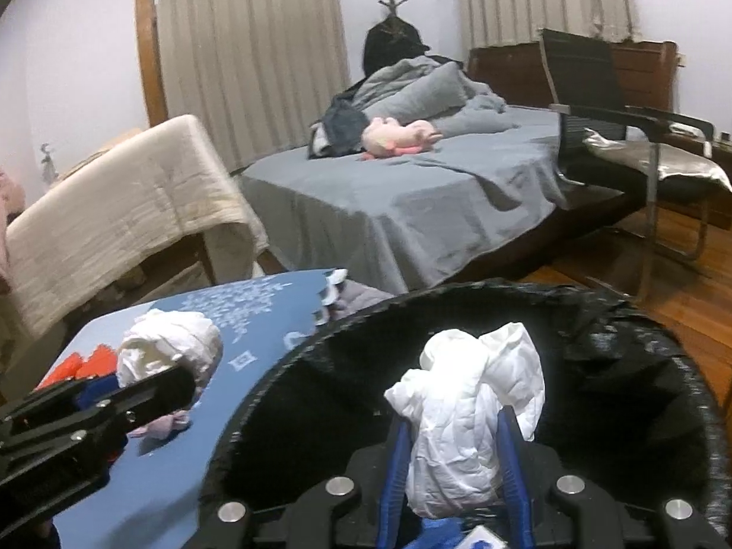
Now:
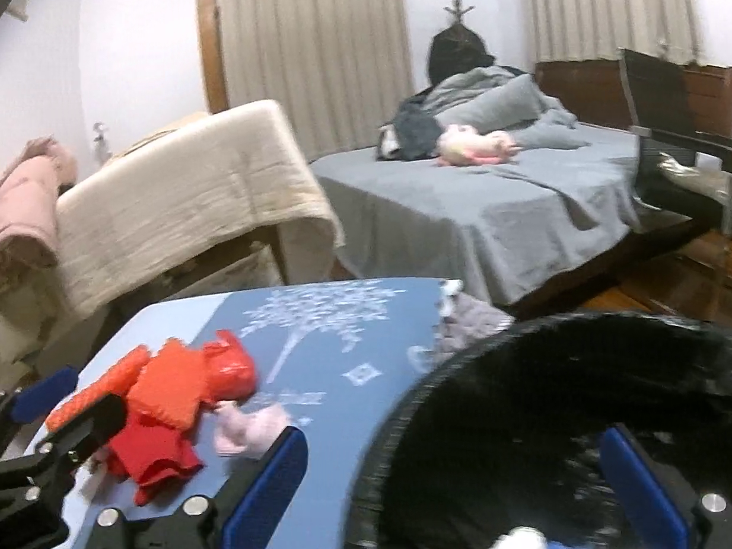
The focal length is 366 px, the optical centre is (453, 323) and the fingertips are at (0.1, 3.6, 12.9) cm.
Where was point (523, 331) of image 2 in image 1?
[374, 311]
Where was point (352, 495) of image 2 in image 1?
[211, 460]
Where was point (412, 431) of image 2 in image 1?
[266, 405]
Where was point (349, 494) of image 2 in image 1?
[209, 458]
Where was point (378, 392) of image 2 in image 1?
[250, 375]
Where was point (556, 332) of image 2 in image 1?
[405, 309]
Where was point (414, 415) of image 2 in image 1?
[268, 391]
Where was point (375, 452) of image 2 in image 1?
[233, 423]
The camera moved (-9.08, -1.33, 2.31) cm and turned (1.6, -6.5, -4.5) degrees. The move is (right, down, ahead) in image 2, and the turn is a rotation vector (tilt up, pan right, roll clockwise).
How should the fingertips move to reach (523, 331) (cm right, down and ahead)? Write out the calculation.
Same point in image 1: (374, 311)
Lens distortion: small
With the camera's turn undone = (374, 311) rotated by (-1.6, 6.5, 4.5) degrees = (417, 317)
Parallax in x = 417 - 523 = -106 px
Pixels from centre = 417 - 453 = -36 px
Depth = (focal length * move right - pixels from centre * move ahead) / parallax = (366 * (-9.08) - (-36) * 2.31) / (-106) = (-3323.28 - (-83.16)) / (-106) = -3240.12 / (-106) = 30.6 cm
Right of the camera = (x - centre x) * depth / focal length = (523 - 453) * 30.6 / 366 = 5.9 cm
Down from the camera = (y - centre y) * depth / focal length = (331 - 323) * 30.6 / 366 = 0.7 cm
From the fingertips = (right, down, depth) - fingertips = (5.9, 0.7, 30.6) - (0.1, 3.6, 12.9) = (5.8, -2.9, 17.7) cm
Is that point where the fingertips would close? no
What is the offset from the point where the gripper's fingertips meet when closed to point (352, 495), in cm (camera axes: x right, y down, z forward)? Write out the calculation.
Same point in image 1: (211, 460)
Lens distortion: too large to triangulate
Depth by eye ~ 19.1 cm
Right of the camera ~ -5.9 cm
Down from the camera ~ 10.1 cm
From the fingertips = (right, down, depth) - fingertips = (-5.9, 10.1, 19.1) - (0.1, 3.6, 12.9) = (-6.0, 6.5, 6.2) cm
Is that point where the fingertips would close? no
